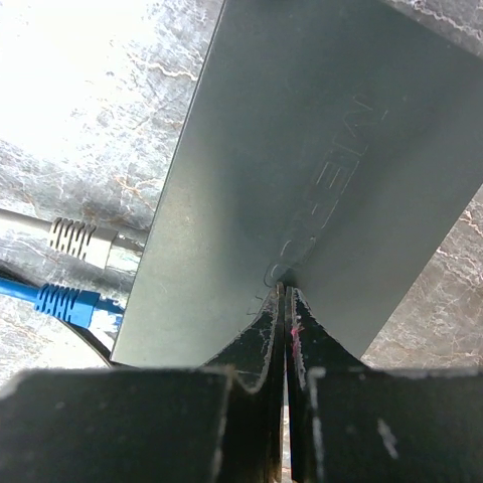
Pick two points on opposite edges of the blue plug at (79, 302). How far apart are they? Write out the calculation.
Real size ≈ 1.5 cm
Edges: (75, 324), (82, 290)
Apparent size = √((82 - 75)² + (324 - 290)²) = 35 px
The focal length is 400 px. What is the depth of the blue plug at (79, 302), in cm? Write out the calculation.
Depth = focal length · real size / apparent size = 400 · 1.5 / 35 = 17.1 cm
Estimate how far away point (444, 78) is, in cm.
11.8
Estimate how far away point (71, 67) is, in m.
0.132
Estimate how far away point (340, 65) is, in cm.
11.4
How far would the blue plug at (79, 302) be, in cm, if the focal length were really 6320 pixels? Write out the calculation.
Depth = focal length · real size / apparent size = 6320 · 1.5 / 35 = 270.9 cm
